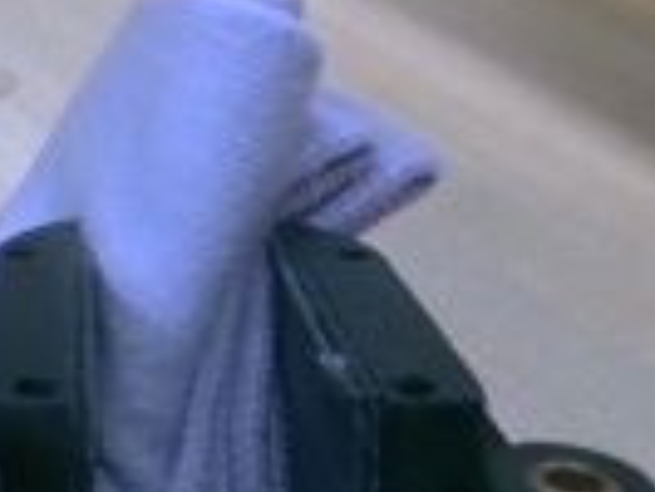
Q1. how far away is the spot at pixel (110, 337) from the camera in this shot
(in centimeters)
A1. 9.2

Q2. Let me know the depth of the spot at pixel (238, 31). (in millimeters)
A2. 92

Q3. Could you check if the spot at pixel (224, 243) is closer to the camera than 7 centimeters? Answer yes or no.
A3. No.

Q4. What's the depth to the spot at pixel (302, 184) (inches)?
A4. 4.1

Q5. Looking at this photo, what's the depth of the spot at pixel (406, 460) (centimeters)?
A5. 7.6

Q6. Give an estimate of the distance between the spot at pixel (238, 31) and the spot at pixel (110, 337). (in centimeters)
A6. 2.9

